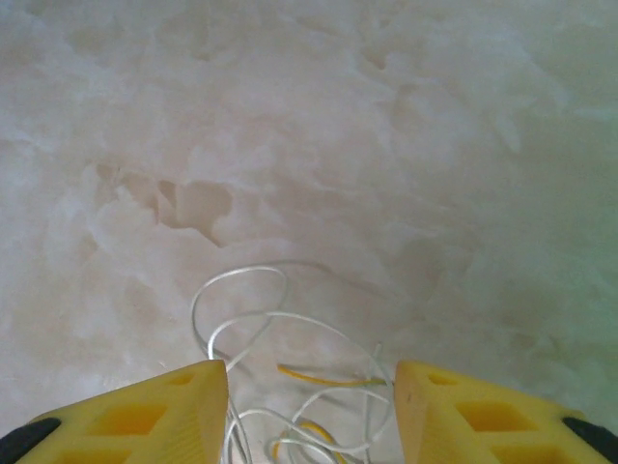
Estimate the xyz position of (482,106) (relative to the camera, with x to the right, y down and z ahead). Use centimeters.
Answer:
(7.5, -5.6, 16.4)

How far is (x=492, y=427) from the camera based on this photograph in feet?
0.24

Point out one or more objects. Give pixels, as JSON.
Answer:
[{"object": "cables", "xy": [315, 380]}]

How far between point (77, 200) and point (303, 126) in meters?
0.12

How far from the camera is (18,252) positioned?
19.1cm

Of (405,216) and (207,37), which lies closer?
(405,216)

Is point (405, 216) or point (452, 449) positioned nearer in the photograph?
point (452, 449)

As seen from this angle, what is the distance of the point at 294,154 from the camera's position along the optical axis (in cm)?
17.5

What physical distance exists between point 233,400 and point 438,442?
4.62 inches

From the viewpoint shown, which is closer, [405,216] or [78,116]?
[405,216]

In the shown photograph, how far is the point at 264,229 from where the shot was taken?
0.563ft

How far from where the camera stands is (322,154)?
172 millimetres

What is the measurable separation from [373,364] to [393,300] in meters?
0.03

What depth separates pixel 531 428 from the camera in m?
0.06

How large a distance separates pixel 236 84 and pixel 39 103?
11.1cm

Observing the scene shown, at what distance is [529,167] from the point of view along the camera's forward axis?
6.18 inches

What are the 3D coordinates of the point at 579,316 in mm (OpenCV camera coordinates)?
(105, 31, 146)

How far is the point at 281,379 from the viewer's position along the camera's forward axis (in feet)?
0.53
